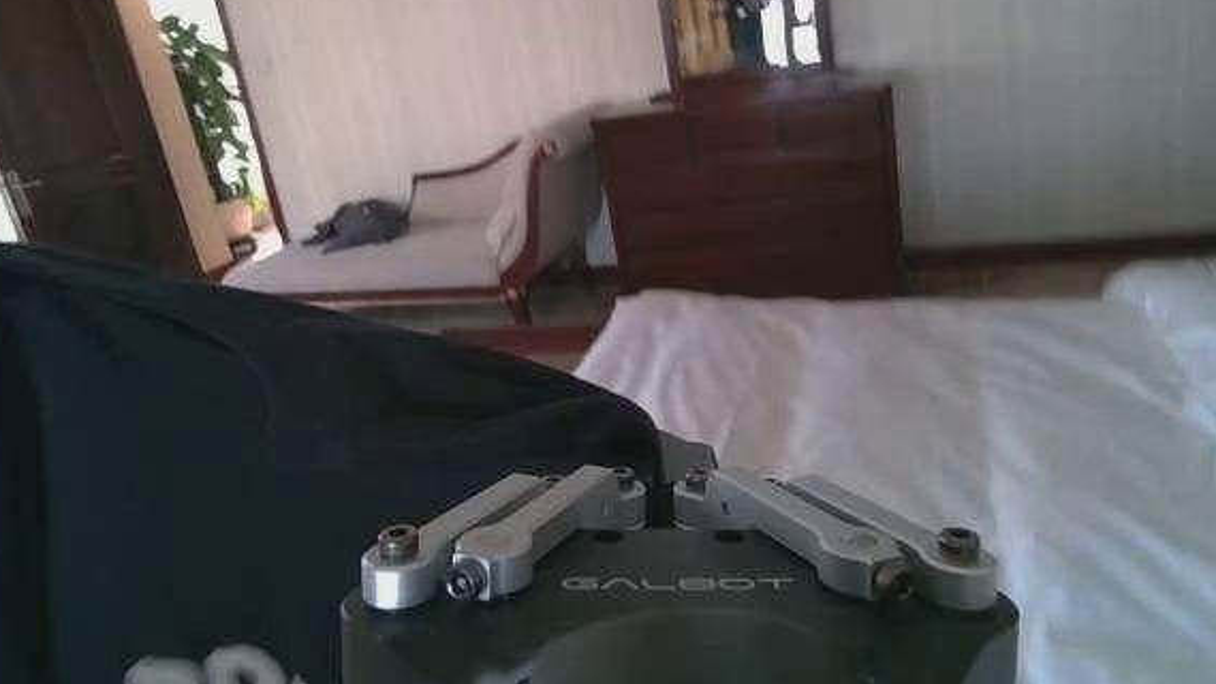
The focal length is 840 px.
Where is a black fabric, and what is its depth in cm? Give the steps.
Pixel: (372, 221)
Edge pixels: (315, 232), (405, 215)
Apparent size = √((405 − 315)² + (232 − 215)²) = 92 px
Real size ≈ 47.1 cm
Depth = focal length × real size ÷ apparent size = 840 × 47.1 ÷ 92 = 430.0 cm
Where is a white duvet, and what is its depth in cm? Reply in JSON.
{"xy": [1114, 439], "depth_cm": 114.6}
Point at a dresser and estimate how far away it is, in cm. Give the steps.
Pixel: (753, 184)
Edge pixels: (607, 197), (897, 182)
Apparent size = √((897 − 607)² + (197 − 182)²) = 290 px
Real size ≈ 113.1 cm
Depth = focal length × real size ÷ apparent size = 840 × 113.1 ÷ 290 = 327.6 cm
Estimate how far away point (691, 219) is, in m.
3.368
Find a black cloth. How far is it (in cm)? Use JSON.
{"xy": [738, 1], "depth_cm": 346.3}
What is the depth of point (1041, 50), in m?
3.203
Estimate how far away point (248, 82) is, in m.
4.426
